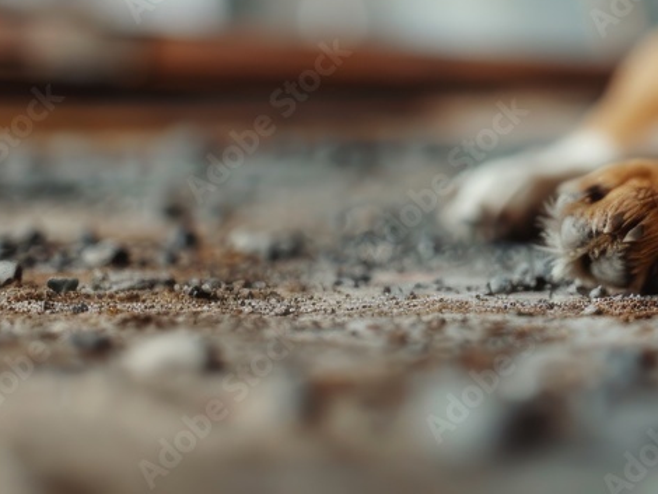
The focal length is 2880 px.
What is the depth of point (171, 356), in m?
0.99
